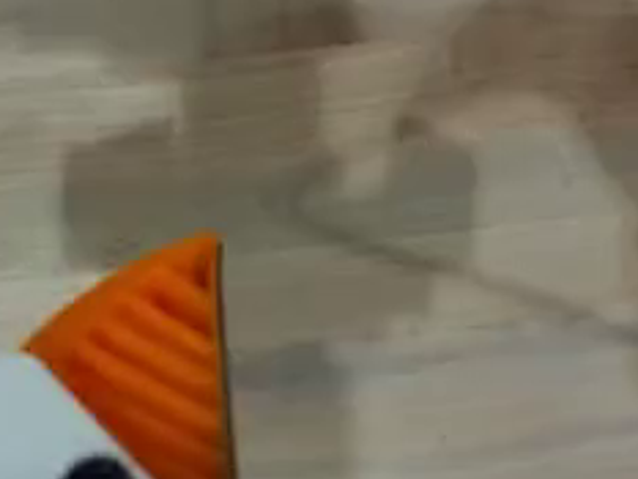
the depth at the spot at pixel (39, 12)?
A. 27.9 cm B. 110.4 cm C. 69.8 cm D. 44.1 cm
D
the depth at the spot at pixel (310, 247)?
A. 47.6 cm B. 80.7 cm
A
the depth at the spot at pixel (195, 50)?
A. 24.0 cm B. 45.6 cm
B
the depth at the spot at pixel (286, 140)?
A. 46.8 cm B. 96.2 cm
A
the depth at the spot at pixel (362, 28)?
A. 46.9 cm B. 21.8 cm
A
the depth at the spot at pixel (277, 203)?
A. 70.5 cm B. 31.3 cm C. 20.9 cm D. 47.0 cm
D
